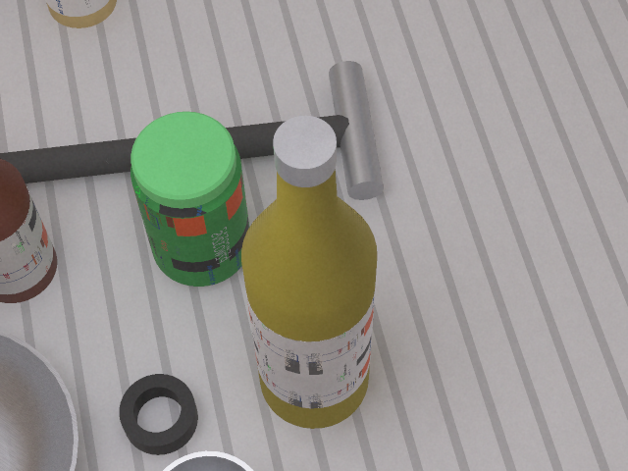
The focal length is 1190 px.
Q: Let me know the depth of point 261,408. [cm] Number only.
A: 81.6
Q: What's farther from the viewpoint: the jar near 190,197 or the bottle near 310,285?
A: jar
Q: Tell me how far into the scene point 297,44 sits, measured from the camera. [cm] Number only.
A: 96.3
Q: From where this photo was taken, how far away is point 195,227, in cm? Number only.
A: 77.7
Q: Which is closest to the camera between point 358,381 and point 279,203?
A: point 279,203
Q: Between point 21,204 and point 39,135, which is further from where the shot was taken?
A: point 39,135
